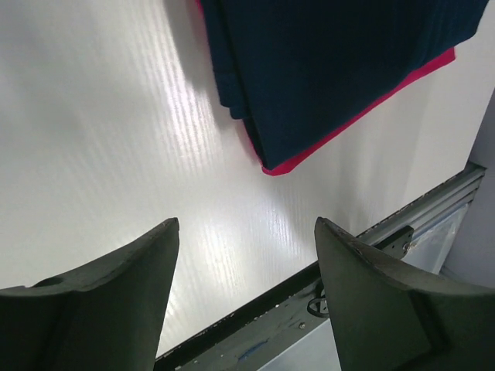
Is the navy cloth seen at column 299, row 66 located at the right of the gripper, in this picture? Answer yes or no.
yes
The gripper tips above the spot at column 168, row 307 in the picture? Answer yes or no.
Yes.
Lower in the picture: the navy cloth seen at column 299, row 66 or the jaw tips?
The jaw tips are lower in the picture.
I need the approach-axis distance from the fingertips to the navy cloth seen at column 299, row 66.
The navy cloth seen at column 299, row 66: 89mm.
